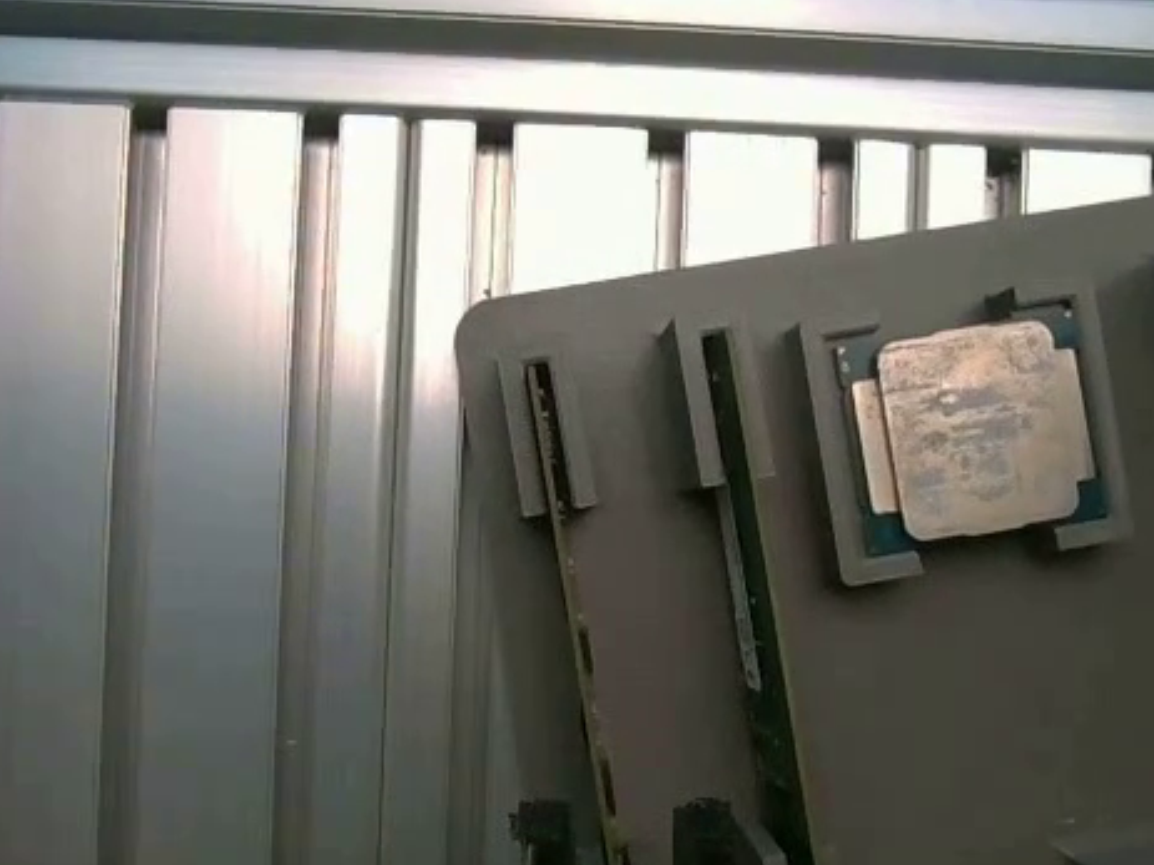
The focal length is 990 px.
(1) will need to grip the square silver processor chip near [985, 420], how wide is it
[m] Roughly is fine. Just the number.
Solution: 0.04
